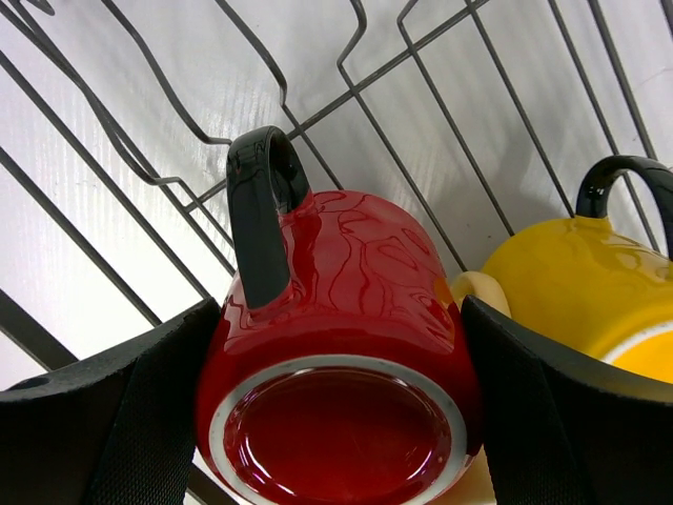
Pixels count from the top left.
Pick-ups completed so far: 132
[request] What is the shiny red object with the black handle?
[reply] It is a red mug.
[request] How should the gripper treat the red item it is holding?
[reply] Grip it firmly but gently and set it down softly, so it doesn't slip, chip or crack.
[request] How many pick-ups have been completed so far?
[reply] 132 pick-ups
[request] How far apart are the red mug at (x=347, y=305) and the orange-yellow mug at (x=589, y=285) in real space, point to point?
[reply] 10.4 cm.
[request] Guess how far the red mug at (x=347, y=305) is from the lens.
[reply] 10.2 cm.
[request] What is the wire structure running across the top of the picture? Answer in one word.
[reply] Rack
